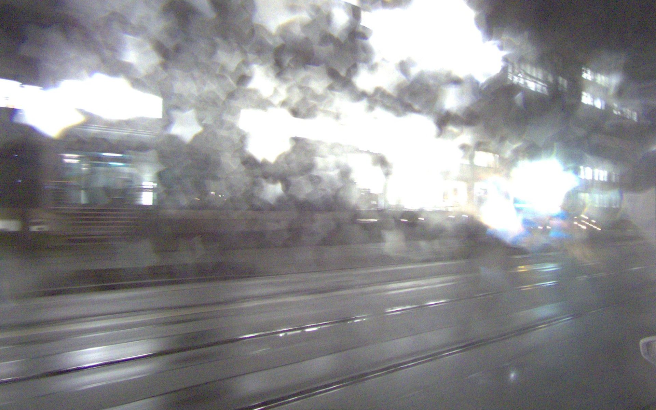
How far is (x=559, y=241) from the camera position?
16.7m

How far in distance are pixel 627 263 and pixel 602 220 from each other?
29014mm

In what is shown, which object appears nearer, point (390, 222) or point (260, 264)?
point (260, 264)

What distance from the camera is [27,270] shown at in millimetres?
6624

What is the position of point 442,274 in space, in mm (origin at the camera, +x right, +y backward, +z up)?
(2686, -8093, -1542)

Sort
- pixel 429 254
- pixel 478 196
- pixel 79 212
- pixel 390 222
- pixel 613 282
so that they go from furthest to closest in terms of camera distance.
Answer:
pixel 478 196, pixel 390 222, pixel 79 212, pixel 429 254, pixel 613 282

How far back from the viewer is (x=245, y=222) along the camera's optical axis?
766 inches

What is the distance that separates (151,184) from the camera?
17.0m

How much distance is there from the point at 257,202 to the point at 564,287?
15965 millimetres

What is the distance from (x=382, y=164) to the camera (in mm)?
26663

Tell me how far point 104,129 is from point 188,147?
12.3 feet

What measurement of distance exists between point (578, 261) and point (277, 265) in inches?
376

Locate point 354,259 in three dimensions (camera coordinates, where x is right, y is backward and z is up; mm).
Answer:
(727, -10222, -1527)

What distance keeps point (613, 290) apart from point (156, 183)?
18.1 meters

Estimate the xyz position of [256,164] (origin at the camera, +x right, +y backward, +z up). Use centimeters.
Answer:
(-437, -1989, 245)

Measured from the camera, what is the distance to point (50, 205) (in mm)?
13253

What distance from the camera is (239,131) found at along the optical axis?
1907 centimetres

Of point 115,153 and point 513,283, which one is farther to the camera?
point 115,153

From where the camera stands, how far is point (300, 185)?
70.6 ft

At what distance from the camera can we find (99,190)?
52.5 feet

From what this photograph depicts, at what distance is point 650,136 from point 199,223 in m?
26.7

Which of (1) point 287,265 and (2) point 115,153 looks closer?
(1) point 287,265

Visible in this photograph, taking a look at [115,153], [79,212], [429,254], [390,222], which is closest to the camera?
[429,254]
